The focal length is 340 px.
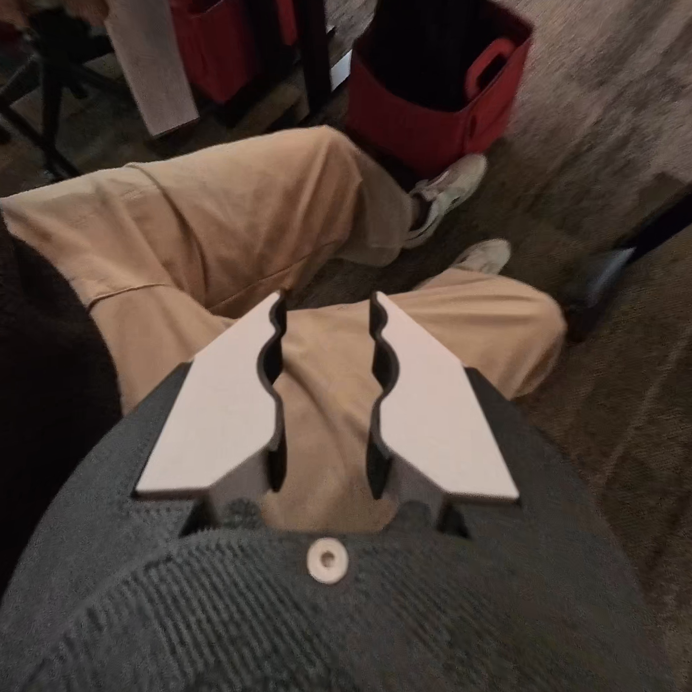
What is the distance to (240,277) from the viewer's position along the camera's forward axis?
0.339 metres

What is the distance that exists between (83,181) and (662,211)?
3.389ft

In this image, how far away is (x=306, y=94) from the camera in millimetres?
1124

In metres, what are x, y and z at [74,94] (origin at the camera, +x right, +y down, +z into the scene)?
(-0.944, -0.880, 1.076)

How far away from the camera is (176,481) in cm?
6.4

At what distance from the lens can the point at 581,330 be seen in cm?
83.3

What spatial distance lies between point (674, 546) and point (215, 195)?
1047 mm

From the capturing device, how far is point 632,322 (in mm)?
873

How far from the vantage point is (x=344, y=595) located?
0.049 metres

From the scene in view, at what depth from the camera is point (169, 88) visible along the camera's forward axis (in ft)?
2.662

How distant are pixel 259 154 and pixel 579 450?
874 millimetres

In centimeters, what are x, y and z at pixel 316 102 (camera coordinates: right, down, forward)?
(-10.5, -81.9, 108.1)

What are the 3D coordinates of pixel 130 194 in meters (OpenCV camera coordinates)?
(-0.192, -0.135, 0.283)

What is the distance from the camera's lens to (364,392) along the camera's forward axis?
0.235 meters

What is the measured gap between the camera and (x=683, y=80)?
1050 mm

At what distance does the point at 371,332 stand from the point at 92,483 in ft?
0.312

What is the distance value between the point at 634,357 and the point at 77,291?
42.06 inches

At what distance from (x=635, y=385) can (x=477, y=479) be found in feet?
3.278
